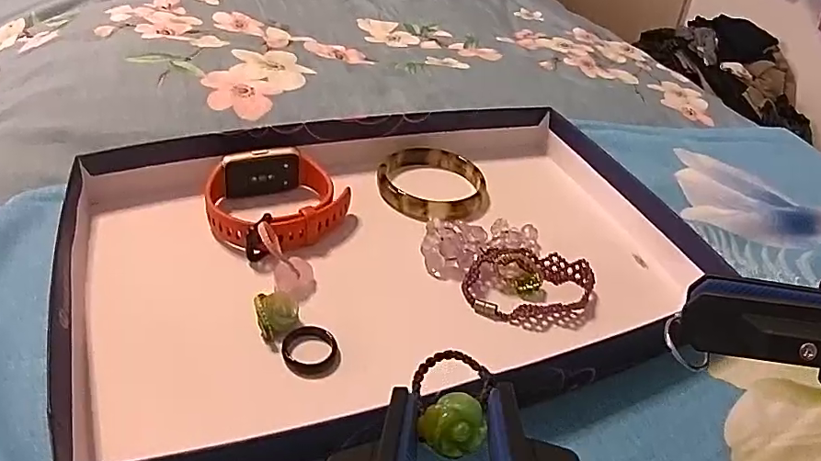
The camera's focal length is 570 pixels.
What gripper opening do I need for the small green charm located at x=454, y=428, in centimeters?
Roughly 1.5 cm

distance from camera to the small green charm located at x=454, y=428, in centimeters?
Roughly 12.1 cm

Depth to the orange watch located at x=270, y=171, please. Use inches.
Roughly 11.2 in

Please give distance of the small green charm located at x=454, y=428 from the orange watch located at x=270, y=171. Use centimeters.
Roughly 20.5 cm

